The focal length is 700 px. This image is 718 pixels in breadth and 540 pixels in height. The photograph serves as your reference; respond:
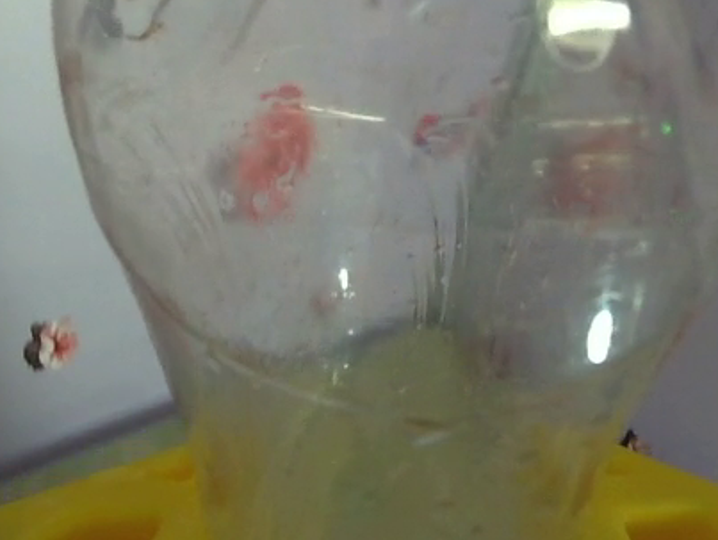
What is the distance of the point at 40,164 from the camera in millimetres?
422

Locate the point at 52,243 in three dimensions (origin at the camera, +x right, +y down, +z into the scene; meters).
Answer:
(-0.199, -0.018, 0.458)

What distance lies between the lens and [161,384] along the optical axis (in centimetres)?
59.7

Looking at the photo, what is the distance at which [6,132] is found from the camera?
0.399m

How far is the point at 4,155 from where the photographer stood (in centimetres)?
40.5

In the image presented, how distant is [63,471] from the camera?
0.537 metres

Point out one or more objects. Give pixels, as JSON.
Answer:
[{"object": "bottle", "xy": [428, 227]}]

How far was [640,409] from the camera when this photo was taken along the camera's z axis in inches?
26.98

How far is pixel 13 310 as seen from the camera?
1.534 feet

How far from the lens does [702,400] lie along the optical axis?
0.637 meters
